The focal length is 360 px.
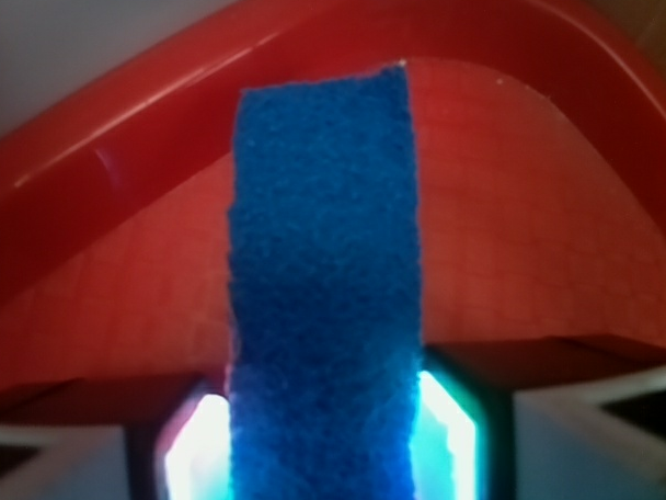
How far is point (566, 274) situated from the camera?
77mm

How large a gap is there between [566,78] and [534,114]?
0.034ft

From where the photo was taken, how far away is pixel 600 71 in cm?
7.4

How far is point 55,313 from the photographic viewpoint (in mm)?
68

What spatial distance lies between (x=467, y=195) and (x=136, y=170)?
0.223 feet

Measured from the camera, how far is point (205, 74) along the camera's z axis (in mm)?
63

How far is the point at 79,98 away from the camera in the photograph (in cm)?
6.0

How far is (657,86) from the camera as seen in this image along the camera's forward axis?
7.0 centimetres

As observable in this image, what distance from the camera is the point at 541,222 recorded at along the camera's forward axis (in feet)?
0.26

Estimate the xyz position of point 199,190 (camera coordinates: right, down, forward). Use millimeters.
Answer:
(-28, -13, 75)

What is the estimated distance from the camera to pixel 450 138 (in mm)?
80

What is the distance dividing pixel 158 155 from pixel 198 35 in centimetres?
2.3

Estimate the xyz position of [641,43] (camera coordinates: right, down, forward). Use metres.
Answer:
(0.067, -0.044, 0.071)

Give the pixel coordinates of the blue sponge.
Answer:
[325, 302]
